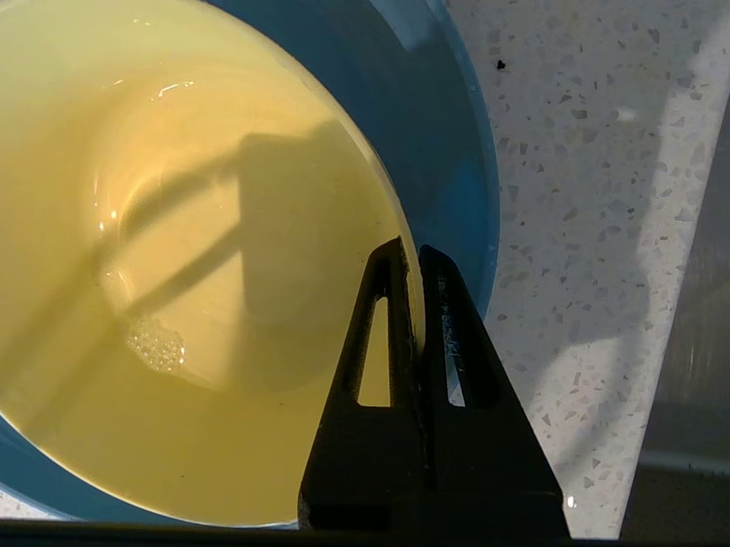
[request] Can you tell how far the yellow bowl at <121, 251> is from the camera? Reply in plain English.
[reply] Its depth is about 17.4 cm.
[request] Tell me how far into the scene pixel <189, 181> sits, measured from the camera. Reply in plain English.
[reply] Roughly 16.4 cm.
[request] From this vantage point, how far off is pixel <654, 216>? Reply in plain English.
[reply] Roughly 15.3 cm.
